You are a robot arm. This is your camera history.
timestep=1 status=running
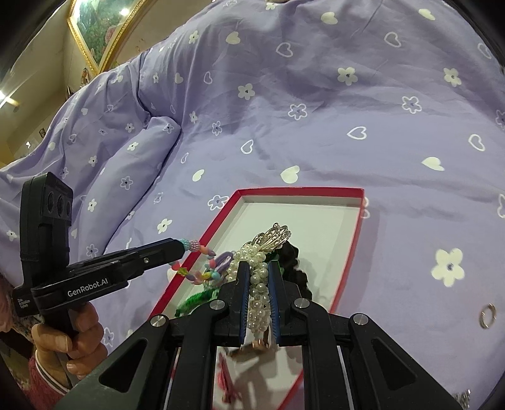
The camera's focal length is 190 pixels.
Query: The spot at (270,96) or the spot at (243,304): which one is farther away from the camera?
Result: The spot at (270,96).
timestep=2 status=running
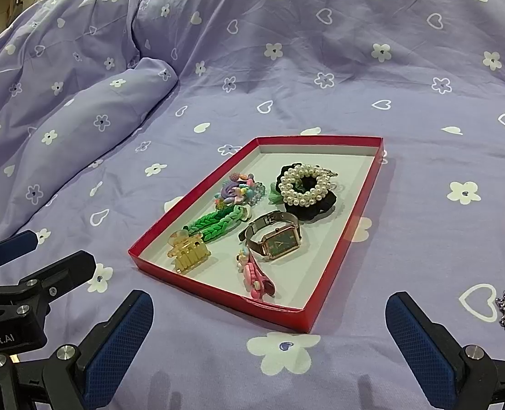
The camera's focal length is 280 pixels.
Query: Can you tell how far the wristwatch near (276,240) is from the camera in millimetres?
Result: 252 millimeters.
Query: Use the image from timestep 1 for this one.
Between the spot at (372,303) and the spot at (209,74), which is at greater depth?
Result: The spot at (209,74).
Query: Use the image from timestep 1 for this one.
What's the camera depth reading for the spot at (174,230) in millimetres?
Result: 368 millimeters.
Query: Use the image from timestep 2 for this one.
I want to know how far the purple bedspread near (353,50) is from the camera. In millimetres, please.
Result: 490 millimeters.
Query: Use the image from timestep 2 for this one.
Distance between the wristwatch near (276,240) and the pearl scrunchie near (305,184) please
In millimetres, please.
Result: 91 millimeters.
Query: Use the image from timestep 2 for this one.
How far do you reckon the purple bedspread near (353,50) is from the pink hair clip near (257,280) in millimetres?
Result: 510 millimeters.
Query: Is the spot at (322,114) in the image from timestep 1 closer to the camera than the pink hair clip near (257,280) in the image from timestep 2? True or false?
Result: False.
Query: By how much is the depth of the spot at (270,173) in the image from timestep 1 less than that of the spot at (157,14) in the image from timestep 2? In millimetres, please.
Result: 338 millimeters.
